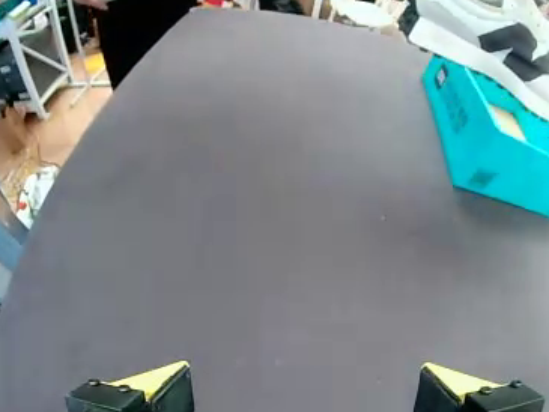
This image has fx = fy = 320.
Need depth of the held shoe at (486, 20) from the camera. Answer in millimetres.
approx. 233 mm
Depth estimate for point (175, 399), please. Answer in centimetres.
approx. 8.9 cm
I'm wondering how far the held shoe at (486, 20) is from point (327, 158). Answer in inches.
approx. 12.1 in
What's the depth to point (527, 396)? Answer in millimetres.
approx. 51 mm
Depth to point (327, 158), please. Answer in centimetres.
approx. 47.7 cm
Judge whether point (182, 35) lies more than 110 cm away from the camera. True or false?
false
